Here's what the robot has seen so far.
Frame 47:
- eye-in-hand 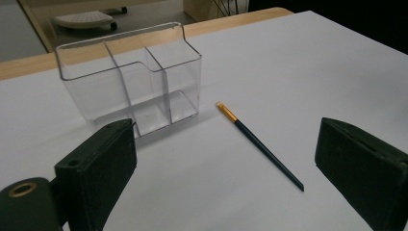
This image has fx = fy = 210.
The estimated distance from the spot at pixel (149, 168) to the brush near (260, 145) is 12.7 cm.
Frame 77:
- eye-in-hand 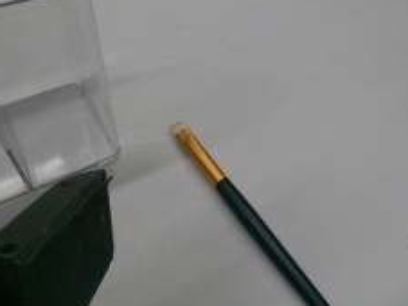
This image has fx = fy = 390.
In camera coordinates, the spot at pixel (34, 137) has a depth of 15.2 cm.
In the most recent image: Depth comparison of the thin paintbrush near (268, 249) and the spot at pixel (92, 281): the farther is the thin paintbrush near (268, 249).
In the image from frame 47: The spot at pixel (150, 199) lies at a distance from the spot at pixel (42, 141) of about 15.0 cm.
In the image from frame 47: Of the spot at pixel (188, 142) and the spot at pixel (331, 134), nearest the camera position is the spot at pixel (331, 134).
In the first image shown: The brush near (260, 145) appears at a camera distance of 24.3 cm.
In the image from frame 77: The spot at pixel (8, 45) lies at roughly 12.0 cm from the camera.
